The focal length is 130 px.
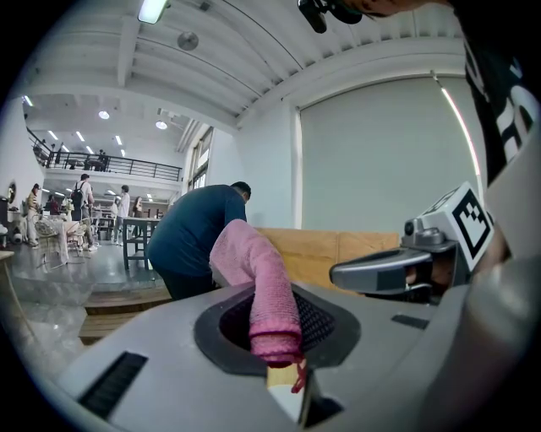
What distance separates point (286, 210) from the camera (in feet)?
4.163

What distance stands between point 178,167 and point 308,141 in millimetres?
6166

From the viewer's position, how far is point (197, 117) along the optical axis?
1546mm

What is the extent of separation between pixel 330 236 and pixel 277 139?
1251 mm

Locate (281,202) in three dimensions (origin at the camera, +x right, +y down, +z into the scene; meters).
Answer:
(0.112, -0.136, 1.315)

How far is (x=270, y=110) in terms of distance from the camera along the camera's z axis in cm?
151.0

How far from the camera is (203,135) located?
4.749 meters

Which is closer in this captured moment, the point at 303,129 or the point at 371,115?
the point at 371,115

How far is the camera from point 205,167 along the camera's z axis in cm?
375.0

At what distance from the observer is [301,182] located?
1343mm

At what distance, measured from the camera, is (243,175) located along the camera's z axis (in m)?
1.807

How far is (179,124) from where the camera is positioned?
13.660 feet

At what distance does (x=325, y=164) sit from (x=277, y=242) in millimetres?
934

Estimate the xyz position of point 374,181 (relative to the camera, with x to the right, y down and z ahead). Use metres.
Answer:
(0.888, -0.296, 0.903)

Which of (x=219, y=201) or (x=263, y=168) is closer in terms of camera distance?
(x=219, y=201)

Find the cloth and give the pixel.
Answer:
(258, 274)

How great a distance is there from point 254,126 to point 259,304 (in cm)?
220.1

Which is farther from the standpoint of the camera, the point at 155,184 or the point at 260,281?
the point at 155,184
